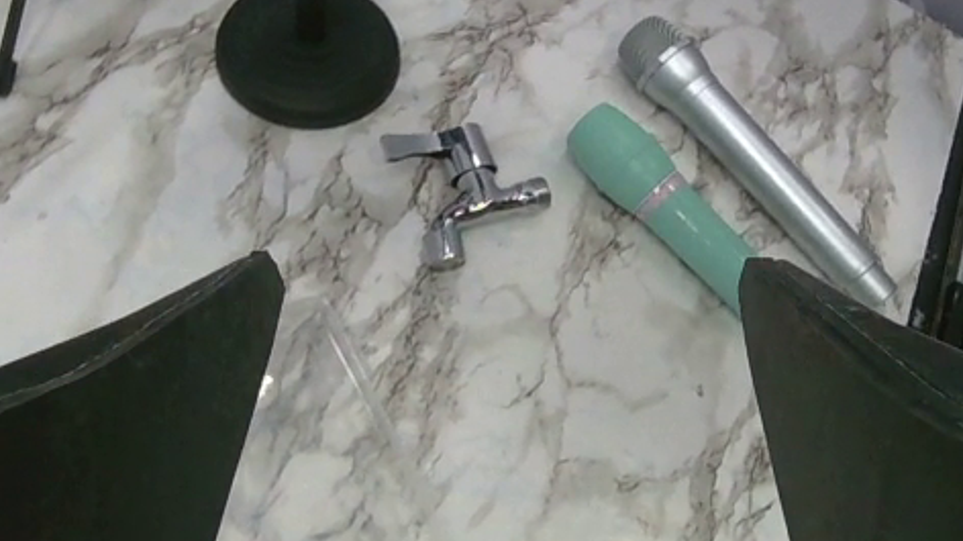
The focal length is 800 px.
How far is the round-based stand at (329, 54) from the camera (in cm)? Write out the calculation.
Real span ≈ 10.7 cm
Endpoints: (217, 54), (398, 54)
Span in pixels = 398 − 217 = 181 px
Distance from the camera = focal length × real span / span in pixels = 800 × 10.7 / 181 = 47.3 cm
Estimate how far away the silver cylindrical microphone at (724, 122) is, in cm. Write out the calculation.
Real span ≈ 23.3 cm
Endpoints: (631, 29), (892, 290)
Span in pixels = √((892 − 631)² + (290 − 29)²) = 369 px
Distance from the camera = focal length × real span / span in pixels = 800 × 23.3 / 369 = 50.5 cm
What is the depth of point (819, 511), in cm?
11.0
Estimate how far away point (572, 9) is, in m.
0.576
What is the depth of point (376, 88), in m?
0.487
